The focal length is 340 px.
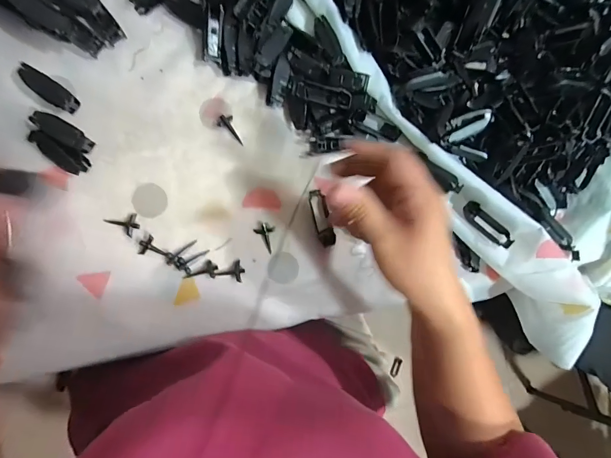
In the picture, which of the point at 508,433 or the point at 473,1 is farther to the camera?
the point at 473,1

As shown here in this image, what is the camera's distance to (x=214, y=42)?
1.025 feet

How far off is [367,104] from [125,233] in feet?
0.85

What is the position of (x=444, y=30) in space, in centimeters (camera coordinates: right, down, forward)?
(13.5, -19.3, 33.1)

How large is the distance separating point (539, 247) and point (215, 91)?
0.35 m

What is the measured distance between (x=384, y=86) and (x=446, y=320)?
0.22 metres

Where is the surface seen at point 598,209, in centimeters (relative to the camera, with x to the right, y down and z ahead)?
(32.0, -2.2, 37.1)

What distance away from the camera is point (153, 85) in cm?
32.0

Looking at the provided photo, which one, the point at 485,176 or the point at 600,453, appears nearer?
the point at 485,176

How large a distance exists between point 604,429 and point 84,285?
4.740 feet

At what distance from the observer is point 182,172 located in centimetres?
32.6

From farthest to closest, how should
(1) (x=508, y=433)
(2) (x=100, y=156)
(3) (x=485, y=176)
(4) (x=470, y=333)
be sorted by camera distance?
(3) (x=485, y=176), (2) (x=100, y=156), (1) (x=508, y=433), (4) (x=470, y=333)

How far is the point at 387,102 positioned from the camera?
0.33 m

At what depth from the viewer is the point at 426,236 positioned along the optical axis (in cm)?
22.0

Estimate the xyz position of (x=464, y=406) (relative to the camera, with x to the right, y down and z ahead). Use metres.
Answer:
(0.123, 0.137, 0.263)

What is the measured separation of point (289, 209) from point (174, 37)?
0.20 metres

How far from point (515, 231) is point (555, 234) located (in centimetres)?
7.5

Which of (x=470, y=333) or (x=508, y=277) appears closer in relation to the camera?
(x=470, y=333)

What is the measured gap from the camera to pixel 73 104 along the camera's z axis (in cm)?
30.1

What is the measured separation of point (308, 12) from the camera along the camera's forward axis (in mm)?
333

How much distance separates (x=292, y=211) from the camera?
0.34 m

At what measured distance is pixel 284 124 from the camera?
33.7 centimetres

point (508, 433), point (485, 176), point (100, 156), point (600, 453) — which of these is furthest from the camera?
point (600, 453)
